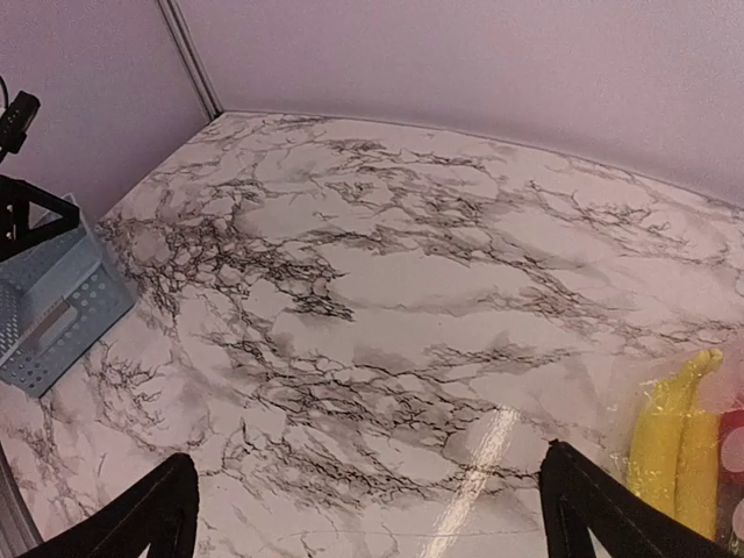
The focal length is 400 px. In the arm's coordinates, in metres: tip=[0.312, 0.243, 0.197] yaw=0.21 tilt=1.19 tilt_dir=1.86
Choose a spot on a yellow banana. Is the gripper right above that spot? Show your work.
Yellow banana: pixel (660, 436)
Spot straight below the gripper: (420, 533)
Gap right in the picture ≈ 0.178 m
Gap up in the picture ≈ 0.031 m
Picture right, in the arm's axes = (cos(yaw), sin(yaw)) = (cos(0.21), sin(0.21)) = (0.978, 0.208)
Picture up, in the arm's axes = (-sin(yaw), cos(yaw)) = (-0.208, 0.978)
Move = gap right × picture right + gap up × picture up = 0.178 × (0.978, 0.208) + 0.031 × (-0.208, 0.978) = (0.168, 0.067) m
New position = tip + move = (0.312, 0.243) + (0.168, 0.067) = (0.480, 0.310) m
Length of the move = √(0.168² + 0.067²) = 0.181 m
Lined up (within 0.02 m)? 0.181 ≥ 0.02, so no
